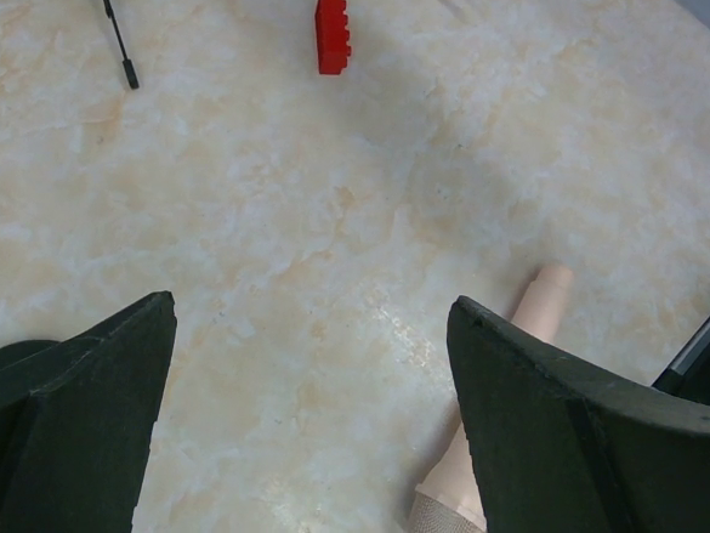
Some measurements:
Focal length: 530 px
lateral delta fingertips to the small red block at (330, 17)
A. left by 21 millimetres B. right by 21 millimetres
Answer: B
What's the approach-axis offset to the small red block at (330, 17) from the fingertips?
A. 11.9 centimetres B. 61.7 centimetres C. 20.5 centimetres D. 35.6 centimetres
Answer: D
